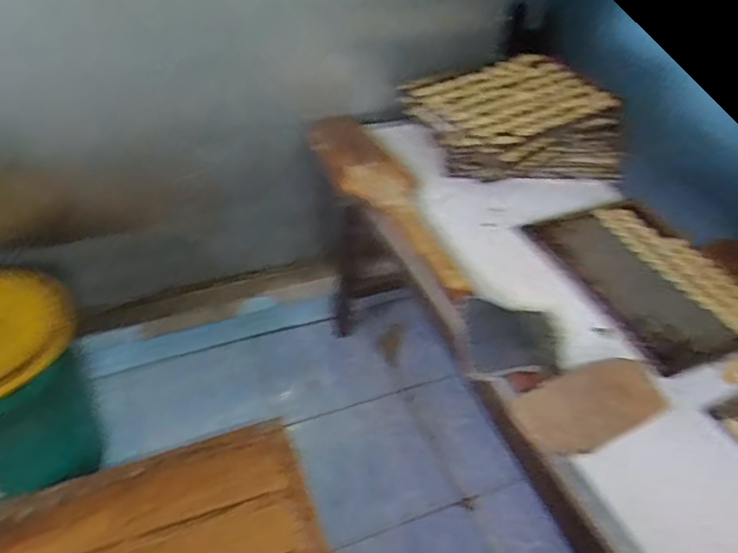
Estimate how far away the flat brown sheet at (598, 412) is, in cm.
95.3
